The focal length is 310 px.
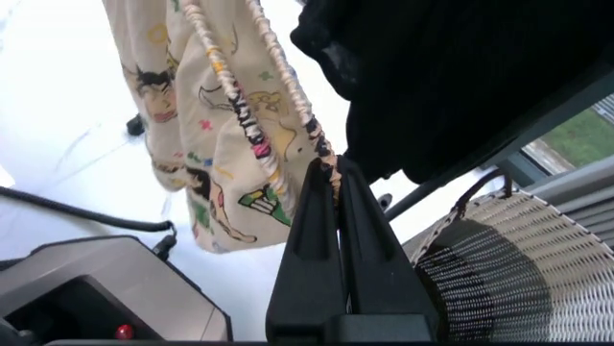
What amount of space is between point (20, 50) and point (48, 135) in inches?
12.41

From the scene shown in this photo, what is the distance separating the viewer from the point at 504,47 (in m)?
0.33

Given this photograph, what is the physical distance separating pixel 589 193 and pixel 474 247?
0.43 meters

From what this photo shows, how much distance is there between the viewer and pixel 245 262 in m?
0.83

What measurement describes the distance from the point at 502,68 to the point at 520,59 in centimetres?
1.9

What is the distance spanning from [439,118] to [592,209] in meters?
0.84

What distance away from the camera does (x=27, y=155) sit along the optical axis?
32.08 inches

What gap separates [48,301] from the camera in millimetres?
517

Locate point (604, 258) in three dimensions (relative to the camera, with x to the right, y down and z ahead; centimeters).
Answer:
(61.2, 17.7, 62.3)

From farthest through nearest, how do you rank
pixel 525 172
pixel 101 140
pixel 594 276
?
pixel 525 172, pixel 101 140, pixel 594 276

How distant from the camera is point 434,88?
0.38 meters

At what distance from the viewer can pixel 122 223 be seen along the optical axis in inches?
30.81

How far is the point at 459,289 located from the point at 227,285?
639 mm

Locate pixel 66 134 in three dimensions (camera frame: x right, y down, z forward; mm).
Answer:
(-670, -105, 860)

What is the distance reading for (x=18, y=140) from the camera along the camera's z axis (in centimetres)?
82.4

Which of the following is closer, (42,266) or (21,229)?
(42,266)

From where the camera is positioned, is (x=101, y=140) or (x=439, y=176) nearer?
(x=439, y=176)

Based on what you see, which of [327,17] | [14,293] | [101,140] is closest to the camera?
[327,17]

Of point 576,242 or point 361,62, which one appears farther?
point 576,242

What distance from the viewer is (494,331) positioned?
2.495 ft

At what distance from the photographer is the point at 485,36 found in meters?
0.32

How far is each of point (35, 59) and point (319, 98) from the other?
89.0cm

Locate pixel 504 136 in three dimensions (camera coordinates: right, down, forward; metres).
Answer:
(0.279, -0.049, 0.431)
